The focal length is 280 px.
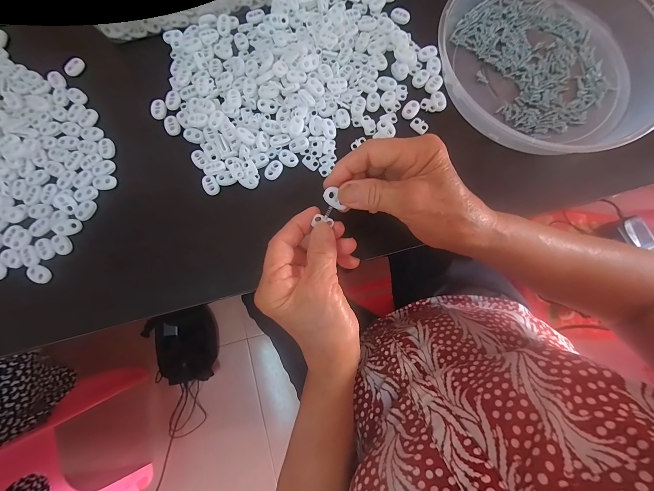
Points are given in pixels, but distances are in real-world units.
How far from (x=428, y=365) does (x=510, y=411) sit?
99mm

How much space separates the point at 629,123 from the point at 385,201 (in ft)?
0.99

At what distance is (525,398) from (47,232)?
0.45 m

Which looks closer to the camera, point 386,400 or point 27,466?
point 386,400

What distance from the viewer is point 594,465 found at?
0.507ft

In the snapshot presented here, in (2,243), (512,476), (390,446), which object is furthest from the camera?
(2,243)

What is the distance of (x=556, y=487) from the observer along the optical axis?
0.15m

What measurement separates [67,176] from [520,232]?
43.3 cm

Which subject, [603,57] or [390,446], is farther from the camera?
[603,57]

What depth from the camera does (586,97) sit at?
0.31 meters

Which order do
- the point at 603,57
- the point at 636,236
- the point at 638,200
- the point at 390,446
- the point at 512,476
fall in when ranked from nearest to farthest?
the point at 512,476 < the point at 390,446 < the point at 603,57 < the point at 636,236 < the point at 638,200

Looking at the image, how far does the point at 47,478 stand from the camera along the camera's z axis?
0.65 m

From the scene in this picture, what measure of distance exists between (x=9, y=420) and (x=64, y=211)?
639 mm

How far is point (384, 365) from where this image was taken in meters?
0.32

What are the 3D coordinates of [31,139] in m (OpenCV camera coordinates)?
(-0.315, -0.113, 0.300)

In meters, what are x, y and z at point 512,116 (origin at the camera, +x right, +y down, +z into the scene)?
(0.204, -0.141, 0.306)

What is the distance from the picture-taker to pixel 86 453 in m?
0.77

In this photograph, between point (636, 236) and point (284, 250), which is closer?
point (284, 250)

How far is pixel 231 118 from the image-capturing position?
1.028ft

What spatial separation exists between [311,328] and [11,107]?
411mm

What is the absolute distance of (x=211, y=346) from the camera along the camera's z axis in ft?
3.19

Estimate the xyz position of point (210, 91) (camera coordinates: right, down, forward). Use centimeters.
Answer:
(-12.8, -17.0, 31.0)

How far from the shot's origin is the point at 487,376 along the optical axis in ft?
0.74
